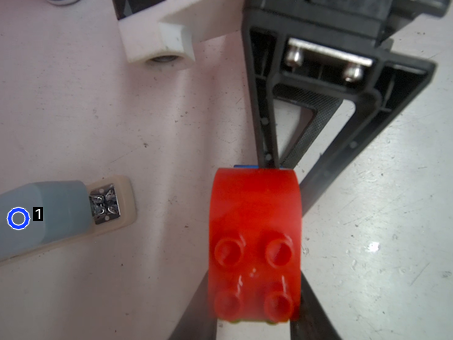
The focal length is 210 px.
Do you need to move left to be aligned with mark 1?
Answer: Yes.
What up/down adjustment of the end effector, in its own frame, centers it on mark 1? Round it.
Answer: Up 1 cm.
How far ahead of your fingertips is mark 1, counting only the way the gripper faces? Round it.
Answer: 3 cm.
